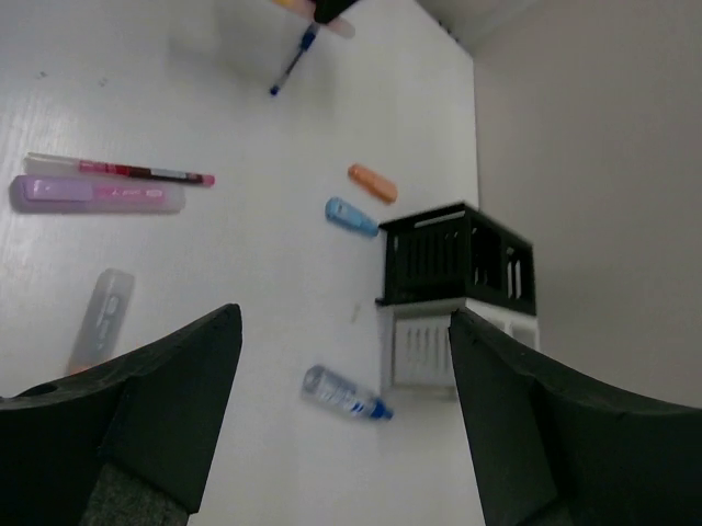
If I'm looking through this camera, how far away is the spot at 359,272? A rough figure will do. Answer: ~53 centimetres
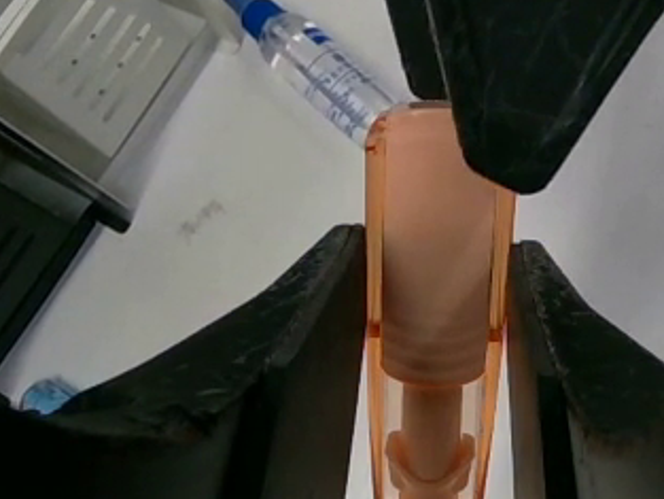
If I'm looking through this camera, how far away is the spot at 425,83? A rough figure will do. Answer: ~14 centimetres
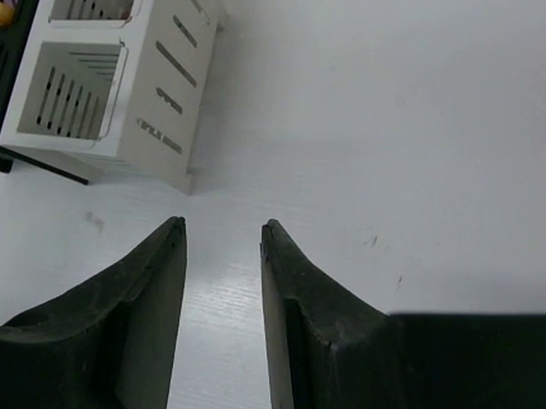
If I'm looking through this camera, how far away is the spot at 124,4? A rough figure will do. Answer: ~46 centimetres
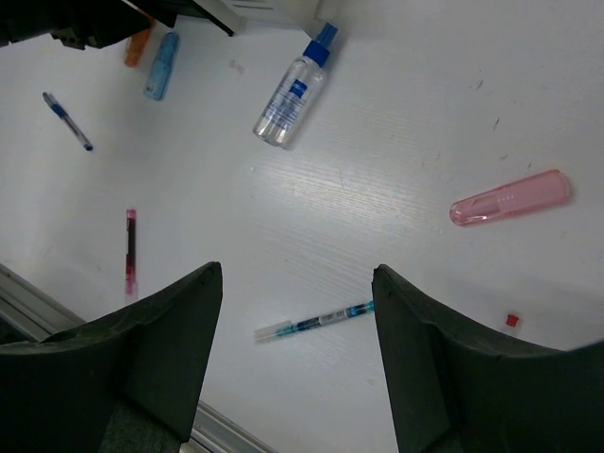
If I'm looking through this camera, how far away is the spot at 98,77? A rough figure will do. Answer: ~53 centimetres
